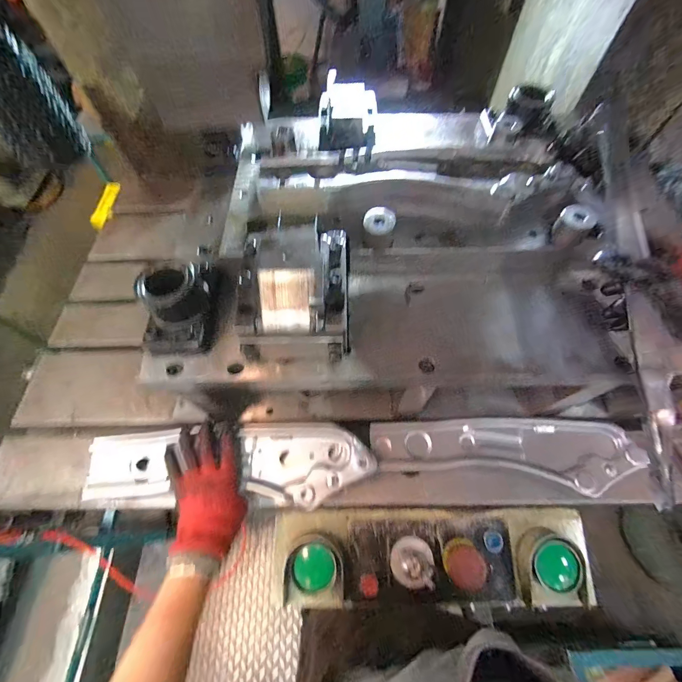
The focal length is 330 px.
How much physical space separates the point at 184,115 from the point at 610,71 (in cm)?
88.2

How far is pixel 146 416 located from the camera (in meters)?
0.602

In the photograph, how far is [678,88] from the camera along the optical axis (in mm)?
705

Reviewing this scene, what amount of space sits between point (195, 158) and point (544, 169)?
552 mm

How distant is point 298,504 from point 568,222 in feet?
1.748

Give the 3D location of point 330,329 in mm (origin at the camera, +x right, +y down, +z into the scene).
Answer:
(-12, -13, 369)

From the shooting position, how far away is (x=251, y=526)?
1204 mm

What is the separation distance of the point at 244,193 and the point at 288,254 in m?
0.199

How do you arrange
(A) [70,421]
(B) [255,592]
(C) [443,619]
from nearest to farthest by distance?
(C) [443,619], (A) [70,421], (B) [255,592]

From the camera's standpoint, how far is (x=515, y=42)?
1.017 m

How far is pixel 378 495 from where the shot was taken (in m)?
0.546

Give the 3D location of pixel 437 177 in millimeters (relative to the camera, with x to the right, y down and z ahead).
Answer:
(138, -234, 464)

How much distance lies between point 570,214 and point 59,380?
91.4 cm

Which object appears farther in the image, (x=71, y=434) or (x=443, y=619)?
(x=71, y=434)

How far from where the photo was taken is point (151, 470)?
0.522m

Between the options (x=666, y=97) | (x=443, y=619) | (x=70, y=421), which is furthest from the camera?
(x=666, y=97)

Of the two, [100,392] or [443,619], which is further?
[100,392]

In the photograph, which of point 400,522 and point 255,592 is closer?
point 400,522

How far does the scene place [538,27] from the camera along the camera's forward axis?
2.905 feet

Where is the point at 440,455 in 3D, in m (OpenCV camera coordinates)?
(0.169, 0.195, 0.552)

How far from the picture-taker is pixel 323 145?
542 millimetres

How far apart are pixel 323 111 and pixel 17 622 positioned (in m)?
1.366

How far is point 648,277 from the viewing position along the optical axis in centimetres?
31.5
